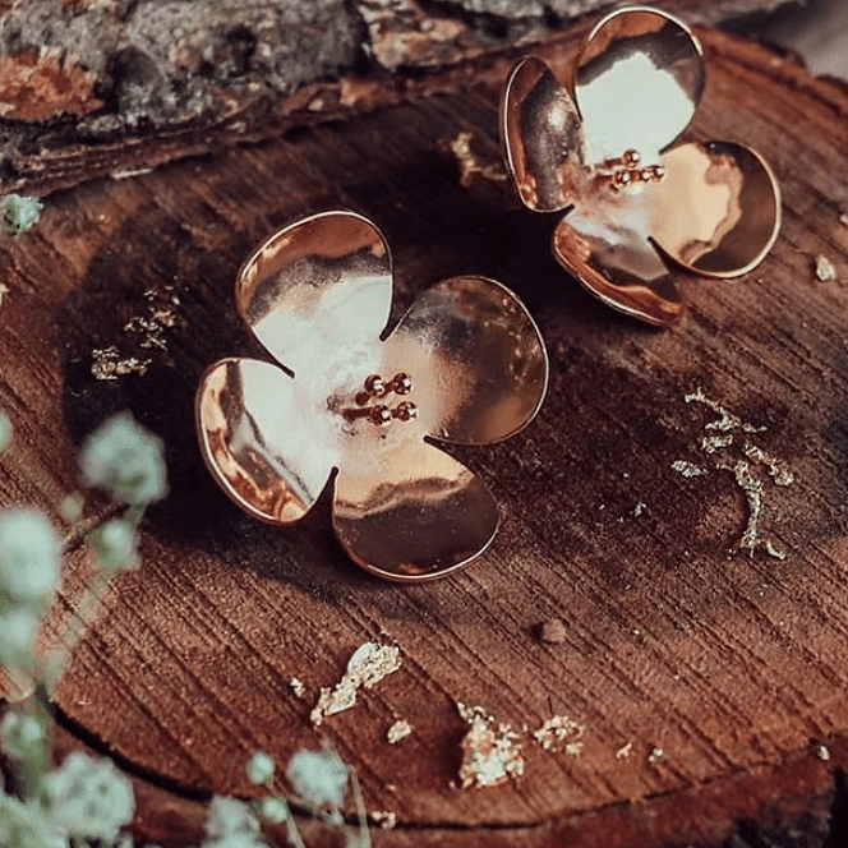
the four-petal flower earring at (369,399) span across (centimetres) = 3.7
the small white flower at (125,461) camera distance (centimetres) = 22.5
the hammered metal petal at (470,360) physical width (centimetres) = 1.7
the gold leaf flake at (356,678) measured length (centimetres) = 1.1
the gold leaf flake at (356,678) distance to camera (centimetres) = 21.5
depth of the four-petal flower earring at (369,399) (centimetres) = 23.0
